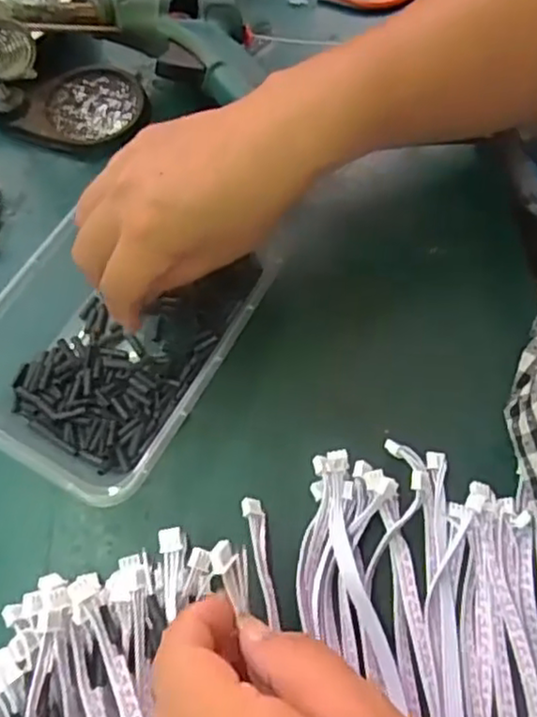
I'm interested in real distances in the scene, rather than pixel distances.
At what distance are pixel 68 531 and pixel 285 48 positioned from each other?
317 millimetres

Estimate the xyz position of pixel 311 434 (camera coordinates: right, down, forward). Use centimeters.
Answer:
(2.2, 3.7, 33.8)

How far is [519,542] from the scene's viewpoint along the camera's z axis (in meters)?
0.307

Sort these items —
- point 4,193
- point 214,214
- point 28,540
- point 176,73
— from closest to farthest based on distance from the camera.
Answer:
point 214,214 < point 28,540 < point 176,73 < point 4,193

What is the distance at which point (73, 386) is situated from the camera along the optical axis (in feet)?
1.124

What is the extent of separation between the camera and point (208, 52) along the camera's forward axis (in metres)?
0.370

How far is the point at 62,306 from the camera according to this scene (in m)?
0.359

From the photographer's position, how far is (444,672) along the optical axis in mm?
290

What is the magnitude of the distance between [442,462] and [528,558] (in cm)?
5.4

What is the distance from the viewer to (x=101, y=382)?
1.128 ft

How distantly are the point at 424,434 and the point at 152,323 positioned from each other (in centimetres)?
15.4

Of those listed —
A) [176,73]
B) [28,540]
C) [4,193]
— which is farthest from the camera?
[4,193]

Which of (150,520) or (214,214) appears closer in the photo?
(214,214)

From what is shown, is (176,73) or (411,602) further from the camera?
(176,73)

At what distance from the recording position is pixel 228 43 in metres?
0.376

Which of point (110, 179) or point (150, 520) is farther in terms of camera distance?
point (150, 520)

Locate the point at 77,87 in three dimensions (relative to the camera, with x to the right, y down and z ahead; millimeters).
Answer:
(-125, -177, 419)

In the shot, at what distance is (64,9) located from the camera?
0.360 meters

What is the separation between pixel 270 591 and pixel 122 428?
4.07 inches

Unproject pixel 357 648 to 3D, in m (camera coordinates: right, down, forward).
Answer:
(0.038, 0.122, 0.298)

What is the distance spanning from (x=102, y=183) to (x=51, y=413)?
119 mm

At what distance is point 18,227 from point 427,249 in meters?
0.238

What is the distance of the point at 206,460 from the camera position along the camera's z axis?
33.6 cm
